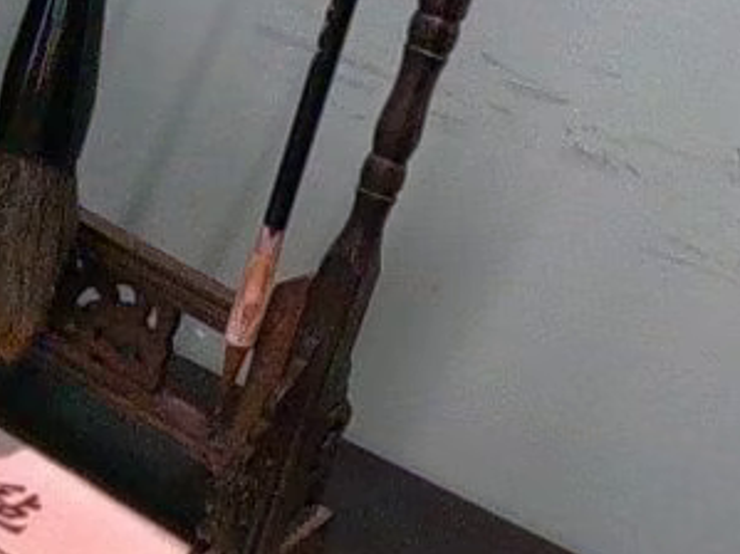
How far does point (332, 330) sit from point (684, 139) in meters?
0.172

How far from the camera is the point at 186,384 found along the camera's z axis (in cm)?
44.7

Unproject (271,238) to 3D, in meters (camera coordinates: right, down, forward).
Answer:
(-0.027, -0.010, 0.281)

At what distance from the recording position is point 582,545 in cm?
41.7

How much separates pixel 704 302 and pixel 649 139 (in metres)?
0.068

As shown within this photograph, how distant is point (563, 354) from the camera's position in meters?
0.405

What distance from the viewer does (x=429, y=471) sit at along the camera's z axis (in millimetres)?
437

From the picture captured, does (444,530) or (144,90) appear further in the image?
(144,90)

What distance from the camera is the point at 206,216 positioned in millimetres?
460

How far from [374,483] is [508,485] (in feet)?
0.195

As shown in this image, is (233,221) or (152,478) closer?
(152,478)

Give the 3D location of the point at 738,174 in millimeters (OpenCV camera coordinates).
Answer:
(141, -40, 366)

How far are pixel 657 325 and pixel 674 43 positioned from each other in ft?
0.358

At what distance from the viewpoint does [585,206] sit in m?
0.391

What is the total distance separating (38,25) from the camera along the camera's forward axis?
0.963 feet

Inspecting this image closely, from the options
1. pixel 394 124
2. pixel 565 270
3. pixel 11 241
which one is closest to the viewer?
pixel 394 124

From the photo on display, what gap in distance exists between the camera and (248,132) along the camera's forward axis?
1.457ft

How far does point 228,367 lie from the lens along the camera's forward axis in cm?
29.7

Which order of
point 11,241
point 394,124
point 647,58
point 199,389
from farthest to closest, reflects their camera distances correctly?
point 199,389 > point 647,58 > point 11,241 > point 394,124

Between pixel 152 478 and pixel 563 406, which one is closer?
pixel 152 478

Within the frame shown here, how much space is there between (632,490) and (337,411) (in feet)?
0.520

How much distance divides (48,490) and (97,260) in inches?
3.58

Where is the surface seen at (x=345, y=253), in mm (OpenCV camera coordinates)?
(-6, -6, 278)
